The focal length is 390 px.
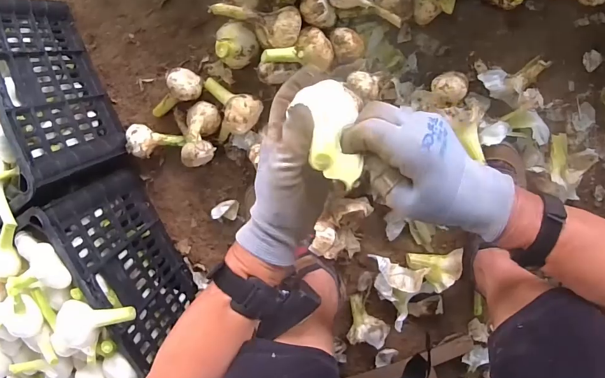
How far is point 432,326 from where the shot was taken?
0.59 metres

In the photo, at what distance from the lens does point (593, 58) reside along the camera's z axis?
432 millimetres

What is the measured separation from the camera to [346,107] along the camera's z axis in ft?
1.03

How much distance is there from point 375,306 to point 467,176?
37.8 cm

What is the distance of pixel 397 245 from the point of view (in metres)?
0.56

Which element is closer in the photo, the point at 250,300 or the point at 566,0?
the point at 250,300

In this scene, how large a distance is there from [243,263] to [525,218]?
24.0 cm

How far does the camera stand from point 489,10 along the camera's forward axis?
0.44 m

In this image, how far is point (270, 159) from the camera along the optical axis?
1.016 ft

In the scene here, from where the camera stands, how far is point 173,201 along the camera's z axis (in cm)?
60.9

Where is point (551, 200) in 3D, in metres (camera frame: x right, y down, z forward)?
(0.212, 0.014, 0.286)

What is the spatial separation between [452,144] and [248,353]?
248 mm

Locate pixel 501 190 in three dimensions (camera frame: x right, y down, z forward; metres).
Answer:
(0.158, 0.004, 0.284)

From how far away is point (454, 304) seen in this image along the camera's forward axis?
22.81 inches

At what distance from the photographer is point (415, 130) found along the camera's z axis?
27.3cm

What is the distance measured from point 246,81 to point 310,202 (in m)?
0.25

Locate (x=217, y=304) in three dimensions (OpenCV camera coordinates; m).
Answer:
(-0.073, 0.103, 0.330)

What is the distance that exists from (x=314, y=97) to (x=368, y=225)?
0.28 metres

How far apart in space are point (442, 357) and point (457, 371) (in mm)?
72
